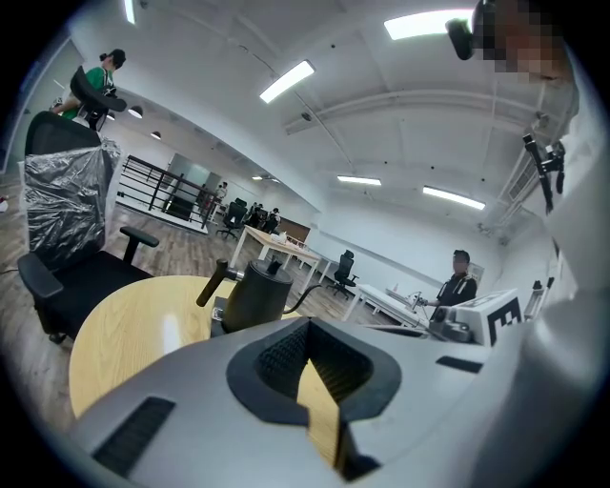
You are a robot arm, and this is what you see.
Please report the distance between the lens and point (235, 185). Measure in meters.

about 5.087 meters

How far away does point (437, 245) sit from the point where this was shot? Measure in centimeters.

about 311.4 centimeters

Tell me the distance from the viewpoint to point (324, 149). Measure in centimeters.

about 366.1 centimeters

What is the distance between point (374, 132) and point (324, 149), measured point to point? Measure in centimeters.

about 162.0 centimeters

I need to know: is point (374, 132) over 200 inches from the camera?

no

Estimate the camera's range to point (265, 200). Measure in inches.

about 240.2 inches

